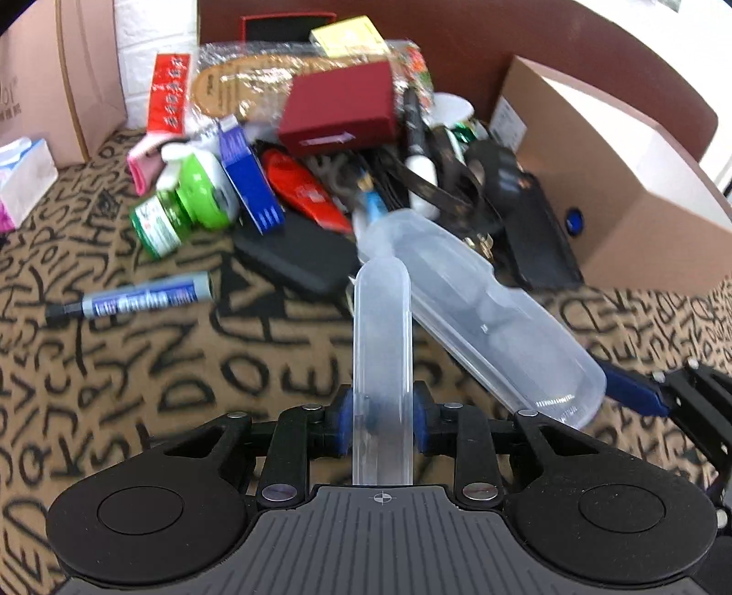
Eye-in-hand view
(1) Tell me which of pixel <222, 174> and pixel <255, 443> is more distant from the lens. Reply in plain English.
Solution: Pixel <222, 174> lies farther out.
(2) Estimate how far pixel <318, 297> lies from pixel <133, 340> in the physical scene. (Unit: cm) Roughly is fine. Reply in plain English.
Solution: Roughly 12 centimeters in a straight line.
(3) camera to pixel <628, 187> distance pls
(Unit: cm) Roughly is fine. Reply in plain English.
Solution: About 19 centimeters from the camera.
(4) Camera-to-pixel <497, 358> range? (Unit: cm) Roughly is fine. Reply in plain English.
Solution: Its depth is about 15 centimeters.
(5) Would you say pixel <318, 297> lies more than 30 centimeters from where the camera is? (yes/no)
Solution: no
